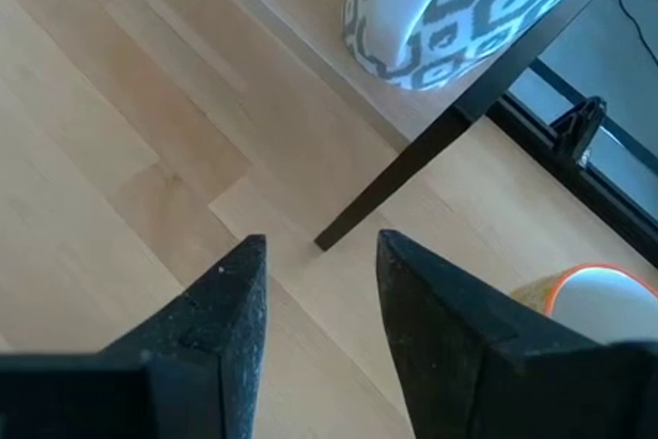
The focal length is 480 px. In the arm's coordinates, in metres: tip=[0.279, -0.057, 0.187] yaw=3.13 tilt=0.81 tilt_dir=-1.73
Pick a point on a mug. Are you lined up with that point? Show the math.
Mug: pixel (412, 6)
Going straight down, the gripper lands at: (242, 349)
Offset right in the picture: about 0.027 m
Offset up in the picture: about 0.074 m
Picture right, in the arm's axes = (cos(yaw), sin(yaw)) = (cos(3.13), sin(3.13)) = (-1.000, 0.012)
Picture up, in the arm's axes = (-sin(yaw), cos(yaw)) = (-0.012, -1.000)
Move = offset right * picture right + offset up * picture up = 0.027 * (-1.000, 0.012) + 0.074 * (-0.012, -1.000) = (-0.028, -0.074) m
New position = tip + move = (0.279, -0.057) + (-0.028, -0.074) = (0.251, -0.131) m
Distance to move = sqrt((-0.028)^2 + (-0.074)^2) = 0.079 m
Lined up (within 0.02 m)? 0.079 >= 0.02, so no
